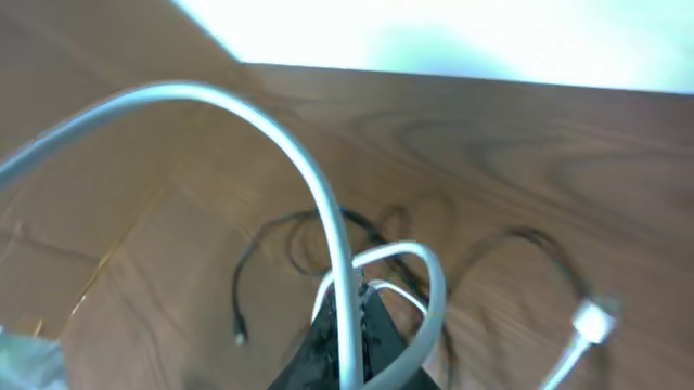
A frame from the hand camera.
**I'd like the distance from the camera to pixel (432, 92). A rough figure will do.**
It's about 50 cm away.

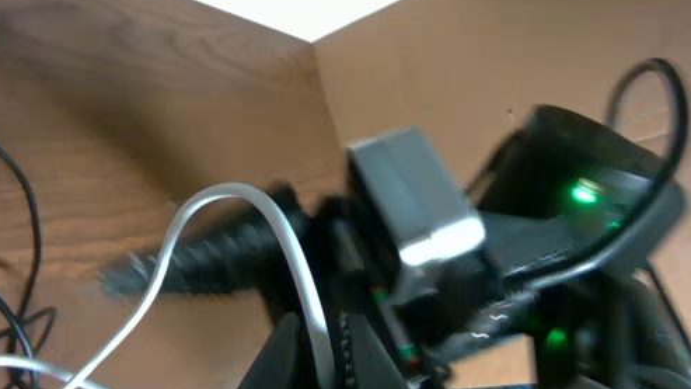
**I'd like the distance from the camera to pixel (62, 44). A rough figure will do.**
It's about 46 cm away.

